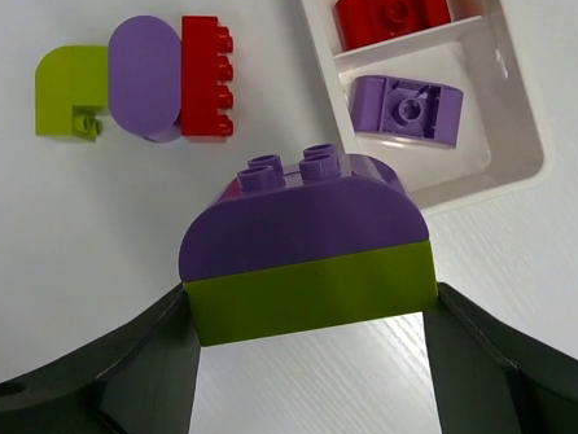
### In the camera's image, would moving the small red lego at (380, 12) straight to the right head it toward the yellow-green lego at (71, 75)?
no

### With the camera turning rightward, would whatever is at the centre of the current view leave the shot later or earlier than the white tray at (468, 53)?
earlier

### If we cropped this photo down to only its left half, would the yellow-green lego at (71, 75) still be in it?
yes

